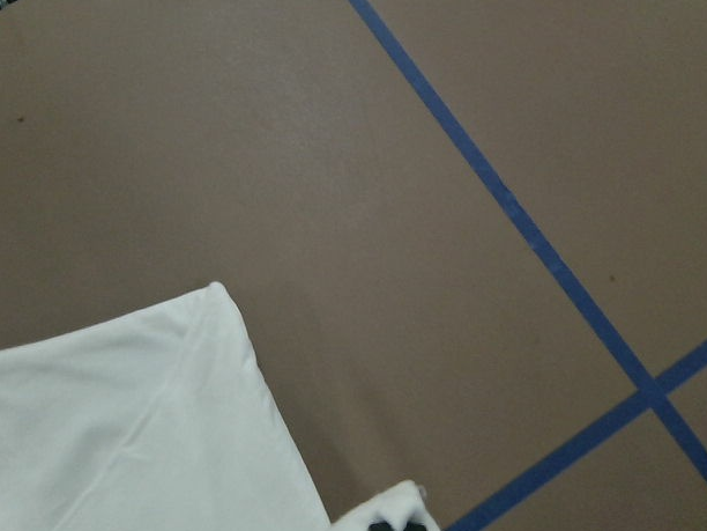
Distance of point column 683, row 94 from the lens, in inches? 12.5 inches.
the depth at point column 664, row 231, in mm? 296 millimetres.
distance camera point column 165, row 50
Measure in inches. 12.9 inches.
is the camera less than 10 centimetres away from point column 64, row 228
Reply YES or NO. NO.
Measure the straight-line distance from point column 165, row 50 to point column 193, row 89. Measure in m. 0.034 metres.
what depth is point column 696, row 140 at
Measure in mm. 310 millimetres.
